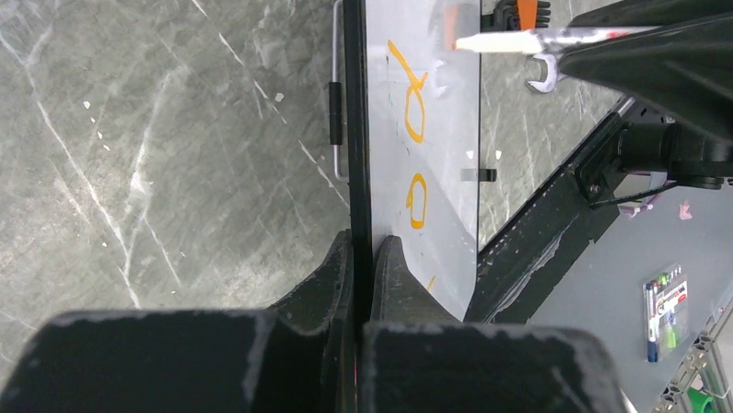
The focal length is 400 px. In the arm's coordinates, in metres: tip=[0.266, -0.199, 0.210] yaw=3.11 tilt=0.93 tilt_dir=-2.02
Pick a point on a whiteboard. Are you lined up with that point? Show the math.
Whiteboard: at (421, 5)
Where the gripper would land if lowered straight down: (265, 202)
Gap right in the picture ≈ 0.035 m
Gap up in the picture ≈ 0.102 m
Picture right, in the arm's axes = (cos(yaw), sin(yaw)) = (cos(3.11), sin(3.11)) = (-1.000, 0.032)
Picture up, in the arm's axes = (-sin(yaw), cos(yaw)) = (-0.032, -1.000)
Move = gap right × picture right + gap up × picture up = 0.035 × (-1.000, 0.032) + 0.102 × (-0.032, -1.000) = (-0.038, -0.101) m
Target = tip + move = (0.266, -0.199) + (-0.038, -0.101) = (0.228, -0.300) m
Length of the move = √((-0.038)² + (-0.101)²) = 0.108 m
Lined up (within 0.02 m)? 0.108 ≥ 0.02, so no
